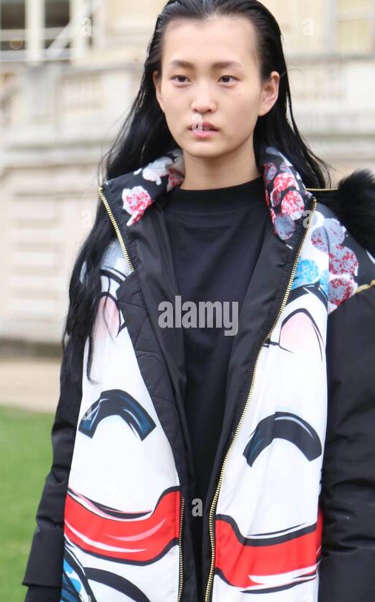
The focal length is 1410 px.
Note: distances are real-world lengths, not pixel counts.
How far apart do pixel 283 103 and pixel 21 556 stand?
484cm

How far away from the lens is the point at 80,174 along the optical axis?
1930 cm

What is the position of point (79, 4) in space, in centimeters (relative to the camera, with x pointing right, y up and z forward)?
(-181, 497, 2384)

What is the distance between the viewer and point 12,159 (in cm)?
2001

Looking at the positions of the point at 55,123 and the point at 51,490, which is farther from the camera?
the point at 55,123

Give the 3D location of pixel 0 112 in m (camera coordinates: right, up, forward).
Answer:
(-2.73, 2.76, 20.74)

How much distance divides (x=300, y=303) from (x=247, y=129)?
0.35m

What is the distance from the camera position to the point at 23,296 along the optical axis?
2002 centimetres

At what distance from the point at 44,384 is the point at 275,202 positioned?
44.7 ft

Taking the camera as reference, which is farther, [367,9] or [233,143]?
[367,9]

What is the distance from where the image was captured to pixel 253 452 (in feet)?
8.43

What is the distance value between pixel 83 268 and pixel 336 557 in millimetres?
737

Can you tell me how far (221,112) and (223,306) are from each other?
36cm

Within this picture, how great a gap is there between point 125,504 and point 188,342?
33cm

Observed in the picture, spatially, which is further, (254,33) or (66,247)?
(66,247)

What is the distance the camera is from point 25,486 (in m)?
9.26

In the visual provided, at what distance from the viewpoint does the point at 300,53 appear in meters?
18.8

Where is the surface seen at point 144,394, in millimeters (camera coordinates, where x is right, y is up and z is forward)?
(-80, -174, 2615)

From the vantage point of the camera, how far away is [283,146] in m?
2.88

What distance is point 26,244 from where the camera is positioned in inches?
785

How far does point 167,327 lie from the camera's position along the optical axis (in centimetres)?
262
